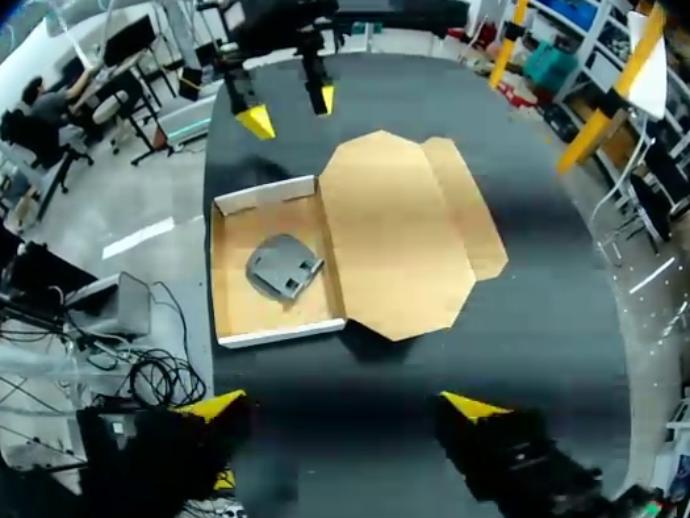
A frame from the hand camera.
- Need the farther of the point at (402,396) and the point at (458,430) from the camera. Reply in plain English.
- The point at (402,396) is further.
- Which is at less depth: the point at (351,501) or the point at (146,304)? Reply in plain English.
- The point at (351,501) is nearer.
- What's the distance between the point at (402,396) and the point at (401,363), in mm? Roughly is fine. Reply in plain English.
- approx 40 millimeters
- Under 400 millimeters from the camera, the point at (401,363)?
- yes
- Checking: how far is the point at (241,485) from the point at (458,430), in mm? Roughly is fine. Reply in plain English.
- Close to 321 millimeters.
- Camera-to-point at (293,480) range, in mm? Roughly is fine. Reply in plain English.
- It's 244 millimeters away.
- the depth at the point at (241,485), in mm? Roughly is fine. Reply in plain English.
- About 236 millimeters.
